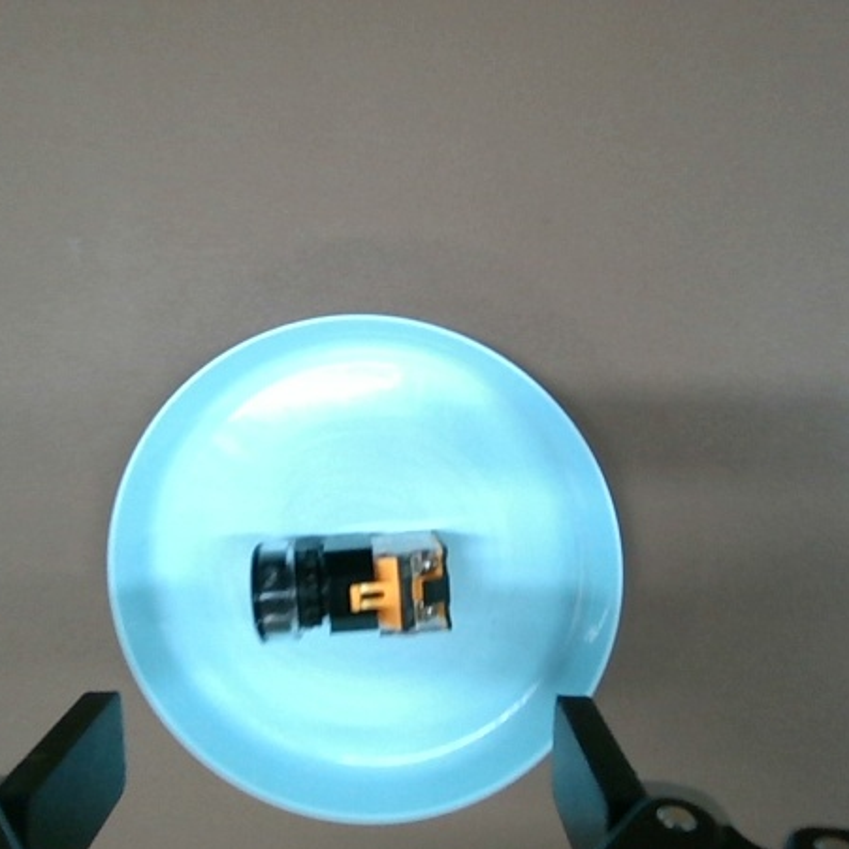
I'd like to know the width of the blue plate.
184 millimeters

what is distance of the blue plate to the camera
268 millimeters

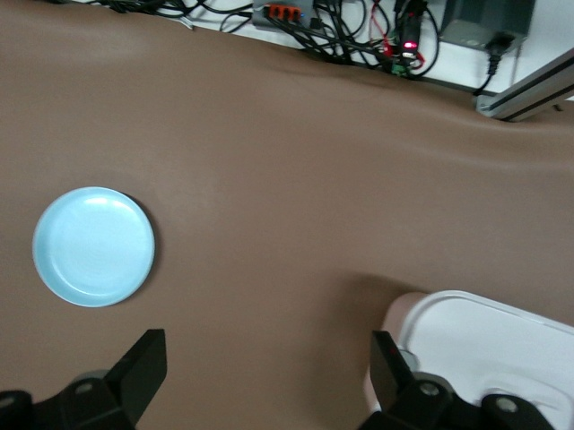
I'd like to know the width of the light blue plate.
185 millimeters

what is distance of the light blue plate to the camera
544 millimeters

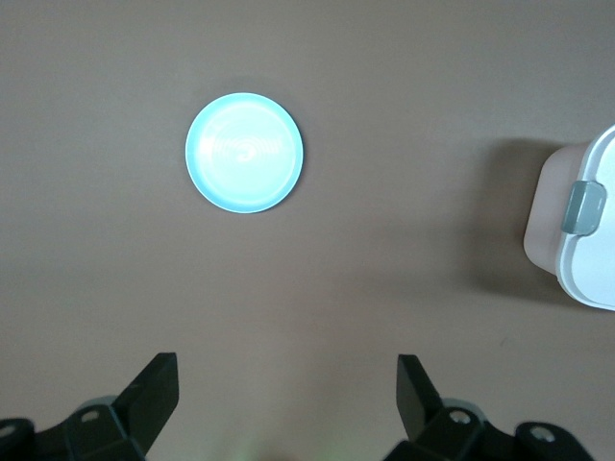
what is distance of the light blue plate to the camera
591 millimeters

